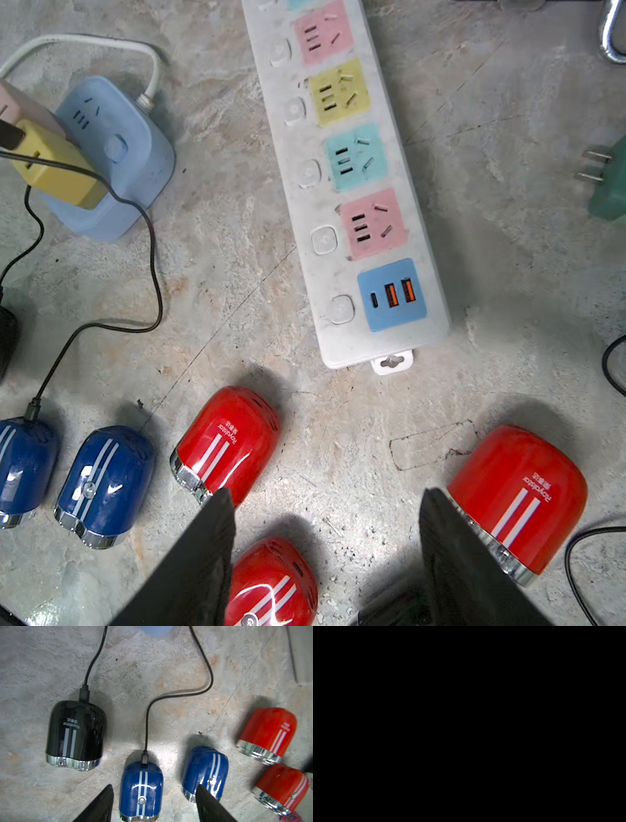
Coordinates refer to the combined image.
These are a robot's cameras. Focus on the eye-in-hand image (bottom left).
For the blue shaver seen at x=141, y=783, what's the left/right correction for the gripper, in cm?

1.5 centimeters to the left.

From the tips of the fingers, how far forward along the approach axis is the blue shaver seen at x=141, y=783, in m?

0.025 meters.

